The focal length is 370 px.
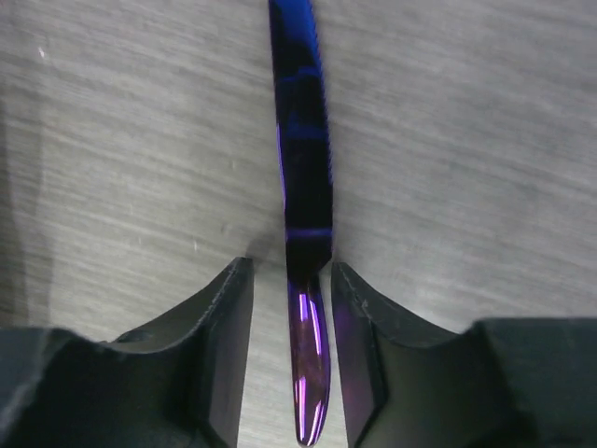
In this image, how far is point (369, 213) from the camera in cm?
14.3

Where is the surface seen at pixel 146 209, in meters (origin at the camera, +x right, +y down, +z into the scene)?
(-0.062, -0.007, 0.149)

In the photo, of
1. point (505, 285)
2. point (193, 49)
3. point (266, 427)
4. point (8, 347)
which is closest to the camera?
point (8, 347)

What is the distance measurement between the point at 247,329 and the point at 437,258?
8.0cm

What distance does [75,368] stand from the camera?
1.41 inches

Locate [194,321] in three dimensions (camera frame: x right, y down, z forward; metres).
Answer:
(-0.025, 0.023, 0.087)

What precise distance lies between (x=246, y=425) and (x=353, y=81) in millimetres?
166

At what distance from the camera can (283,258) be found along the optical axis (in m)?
0.152

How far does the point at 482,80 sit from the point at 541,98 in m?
0.022

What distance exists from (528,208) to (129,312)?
173 mm

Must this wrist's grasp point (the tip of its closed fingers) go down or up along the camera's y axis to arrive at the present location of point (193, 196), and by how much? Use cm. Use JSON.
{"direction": "up", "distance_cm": 3.0}

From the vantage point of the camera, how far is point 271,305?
159 millimetres

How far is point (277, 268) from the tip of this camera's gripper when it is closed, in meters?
0.007

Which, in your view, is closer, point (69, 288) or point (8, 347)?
point (8, 347)

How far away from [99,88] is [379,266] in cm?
12.7

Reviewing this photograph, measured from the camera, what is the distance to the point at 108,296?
0.163 metres

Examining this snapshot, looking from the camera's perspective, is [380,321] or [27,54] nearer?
[380,321]

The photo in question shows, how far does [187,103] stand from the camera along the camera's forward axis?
134 mm

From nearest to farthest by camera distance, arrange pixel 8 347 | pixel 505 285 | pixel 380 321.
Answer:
1. pixel 8 347
2. pixel 380 321
3. pixel 505 285

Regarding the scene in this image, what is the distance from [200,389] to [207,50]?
4.37 inches

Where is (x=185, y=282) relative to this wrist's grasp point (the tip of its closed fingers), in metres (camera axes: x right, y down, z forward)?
(-0.046, 0.006, 0.009)

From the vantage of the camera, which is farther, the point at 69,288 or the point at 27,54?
the point at 69,288

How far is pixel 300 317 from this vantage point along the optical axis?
15.5 centimetres

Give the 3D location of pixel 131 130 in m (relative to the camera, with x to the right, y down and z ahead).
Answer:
(-0.064, -0.036, 0.139)

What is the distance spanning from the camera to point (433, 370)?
47mm

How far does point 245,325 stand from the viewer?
12.7 centimetres

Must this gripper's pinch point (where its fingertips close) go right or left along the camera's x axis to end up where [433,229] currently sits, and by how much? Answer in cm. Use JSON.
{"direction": "right", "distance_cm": 5.6}
